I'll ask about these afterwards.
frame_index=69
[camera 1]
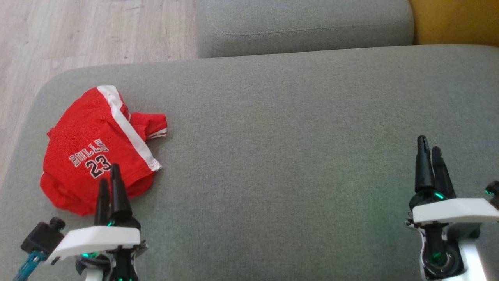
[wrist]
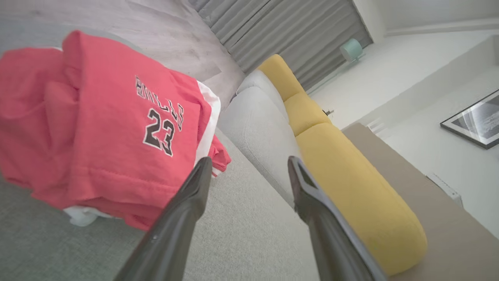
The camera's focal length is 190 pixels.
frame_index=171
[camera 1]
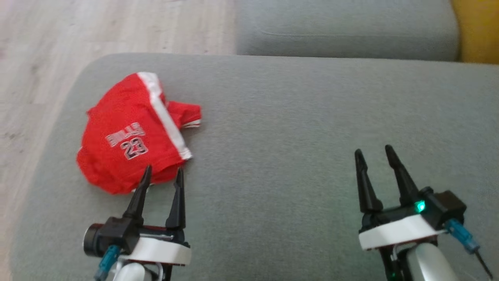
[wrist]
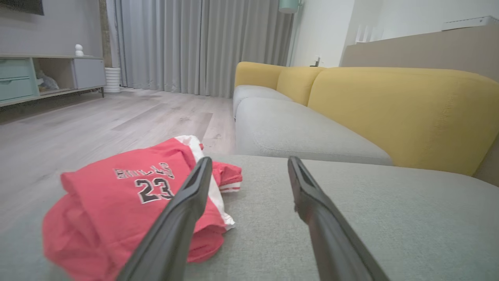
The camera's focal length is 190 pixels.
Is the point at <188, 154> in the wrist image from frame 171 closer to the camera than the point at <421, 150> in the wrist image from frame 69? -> yes
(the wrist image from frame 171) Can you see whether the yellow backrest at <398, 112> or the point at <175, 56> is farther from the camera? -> point at <175, 56>
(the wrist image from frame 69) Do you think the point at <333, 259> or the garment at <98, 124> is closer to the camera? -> point at <333, 259>
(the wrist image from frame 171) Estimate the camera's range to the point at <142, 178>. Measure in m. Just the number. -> 0.19
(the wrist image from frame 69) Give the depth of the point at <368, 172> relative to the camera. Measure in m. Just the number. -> 0.97
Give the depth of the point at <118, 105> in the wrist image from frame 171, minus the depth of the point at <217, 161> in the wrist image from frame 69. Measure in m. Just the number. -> 1.90
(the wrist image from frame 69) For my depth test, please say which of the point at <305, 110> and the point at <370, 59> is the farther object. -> point at <370, 59>
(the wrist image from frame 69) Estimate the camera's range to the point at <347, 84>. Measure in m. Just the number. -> 2.57
